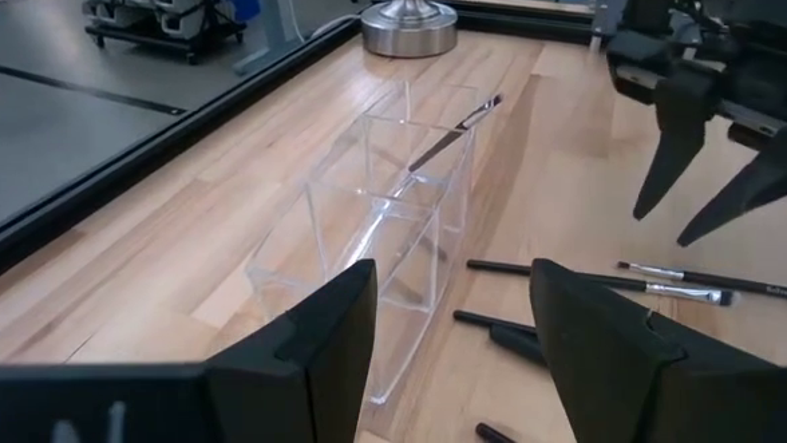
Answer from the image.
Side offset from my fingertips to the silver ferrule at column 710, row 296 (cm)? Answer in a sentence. Lining my fingers up with the silver ferrule at column 710, row 296 takes a sideways move of 15.5 cm right.
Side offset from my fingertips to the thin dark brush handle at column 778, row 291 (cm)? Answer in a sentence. Lining my fingers up with the thin dark brush handle at column 778, row 291 takes a sideways move of 19.6 cm right.
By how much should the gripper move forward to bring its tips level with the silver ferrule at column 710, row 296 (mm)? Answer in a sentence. The axial distance from the jaws to the silver ferrule at column 710, row 296 is 115 mm.
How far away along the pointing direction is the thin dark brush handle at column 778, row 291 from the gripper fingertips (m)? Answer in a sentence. The thin dark brush handle at column 778, row 291 lies ahead of the gripper tips, along the gripper axis, by 0.118 m.
